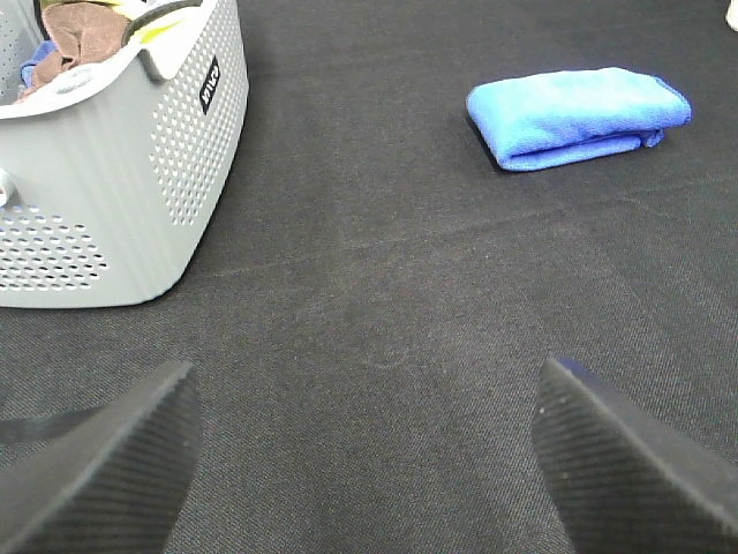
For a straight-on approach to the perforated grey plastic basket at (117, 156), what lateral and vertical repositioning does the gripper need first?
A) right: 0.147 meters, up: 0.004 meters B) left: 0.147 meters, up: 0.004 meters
B)
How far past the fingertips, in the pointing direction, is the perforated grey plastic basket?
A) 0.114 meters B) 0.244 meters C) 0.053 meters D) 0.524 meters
B)
